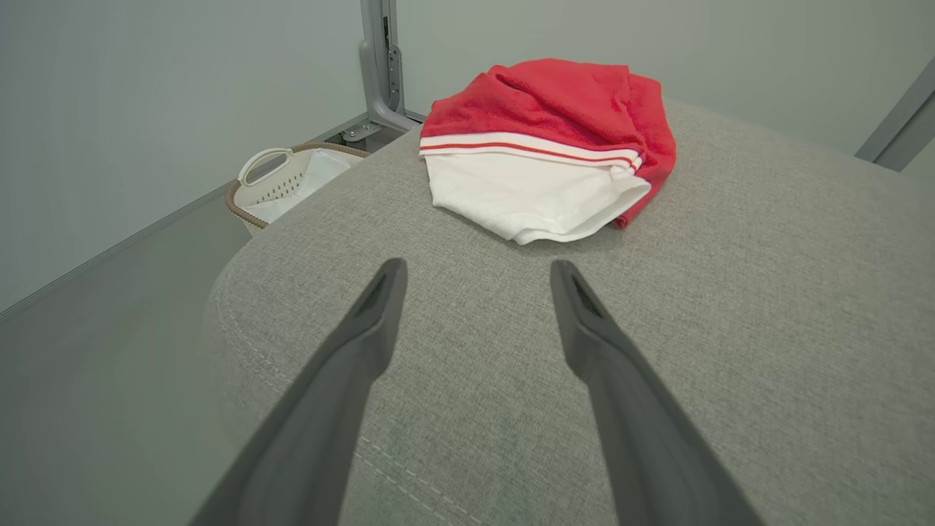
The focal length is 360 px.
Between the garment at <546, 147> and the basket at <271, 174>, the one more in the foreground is the garment.
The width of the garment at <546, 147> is 19 centimeters.
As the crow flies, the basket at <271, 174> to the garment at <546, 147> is 57 centimeters.
